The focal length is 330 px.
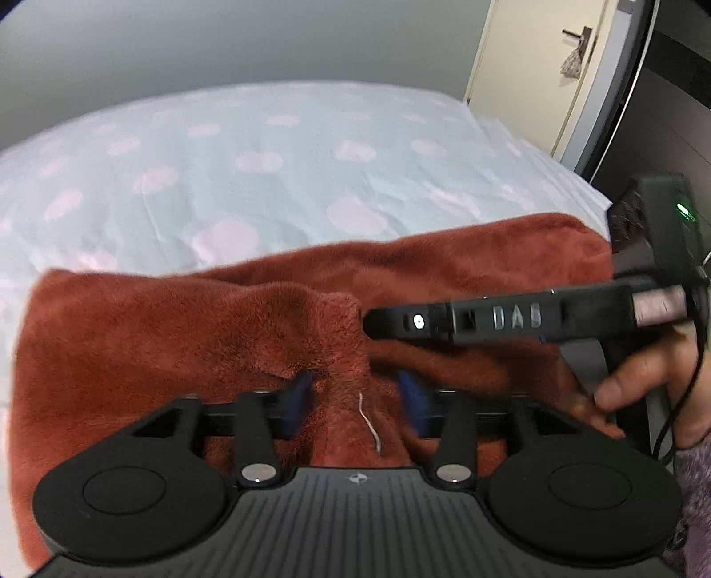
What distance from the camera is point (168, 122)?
47.4 cm

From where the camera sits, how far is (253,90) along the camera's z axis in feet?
2.166

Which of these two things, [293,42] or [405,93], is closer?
[405,93]

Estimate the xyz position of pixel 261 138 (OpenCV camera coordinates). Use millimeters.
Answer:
(-150, -240, 448)

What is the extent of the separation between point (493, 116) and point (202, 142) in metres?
1.898

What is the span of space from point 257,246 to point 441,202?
9.13 inches

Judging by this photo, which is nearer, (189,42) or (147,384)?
(147,384)

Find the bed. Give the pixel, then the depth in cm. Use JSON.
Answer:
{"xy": [276, 160], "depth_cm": 39.8}

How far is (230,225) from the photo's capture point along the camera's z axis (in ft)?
0.959

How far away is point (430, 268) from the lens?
0.264 m

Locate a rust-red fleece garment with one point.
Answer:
(147, 338)

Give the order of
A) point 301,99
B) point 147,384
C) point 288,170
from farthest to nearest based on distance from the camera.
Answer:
point 301,99 → point 288,170 → point 147,384

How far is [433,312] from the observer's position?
0.158 metres

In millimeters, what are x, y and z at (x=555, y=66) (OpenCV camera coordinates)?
(1028, -1197, 1173)

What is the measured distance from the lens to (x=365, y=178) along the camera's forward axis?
39.6 centimetres

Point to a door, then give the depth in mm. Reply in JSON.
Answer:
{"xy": [551, 76], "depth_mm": 1226}

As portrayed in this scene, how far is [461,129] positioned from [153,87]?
1.382m

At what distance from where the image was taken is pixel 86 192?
297 mm

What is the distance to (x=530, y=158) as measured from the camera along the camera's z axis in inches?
24.99

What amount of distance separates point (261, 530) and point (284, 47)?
1.729 metres
